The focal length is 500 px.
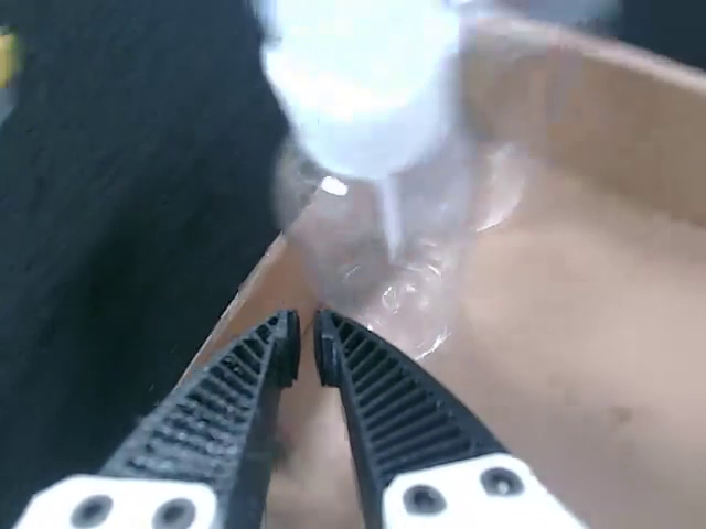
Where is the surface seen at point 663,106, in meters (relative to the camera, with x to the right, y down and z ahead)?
(0.089, -0.043, 0.141)

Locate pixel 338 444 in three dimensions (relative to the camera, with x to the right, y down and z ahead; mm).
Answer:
(-3, 61, 164)

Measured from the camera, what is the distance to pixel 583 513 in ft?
0.479

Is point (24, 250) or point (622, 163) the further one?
point (24, 250)

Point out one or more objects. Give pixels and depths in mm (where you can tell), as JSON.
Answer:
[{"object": "box floor", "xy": [551, 332], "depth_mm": 167}, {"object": "capped bottle", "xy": [368, 131]}]

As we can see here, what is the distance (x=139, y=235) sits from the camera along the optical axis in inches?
8.34

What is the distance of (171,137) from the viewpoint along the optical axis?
0.229 meters

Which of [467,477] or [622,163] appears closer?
[467,477]

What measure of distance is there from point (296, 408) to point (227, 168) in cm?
10.7

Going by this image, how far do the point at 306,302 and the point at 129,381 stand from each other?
0.076 metres

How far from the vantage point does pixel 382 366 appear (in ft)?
0.351

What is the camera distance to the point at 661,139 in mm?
151

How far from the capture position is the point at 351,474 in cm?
16.0

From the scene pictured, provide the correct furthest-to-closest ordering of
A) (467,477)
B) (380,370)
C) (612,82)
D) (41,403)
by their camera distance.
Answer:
(41,403) → (612,82) → (380,370) → (467,477)

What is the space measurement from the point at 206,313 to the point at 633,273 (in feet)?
0.501

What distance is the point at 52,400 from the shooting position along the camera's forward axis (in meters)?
0.190

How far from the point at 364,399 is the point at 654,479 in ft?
0.343

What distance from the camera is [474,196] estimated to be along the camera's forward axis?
187 mm
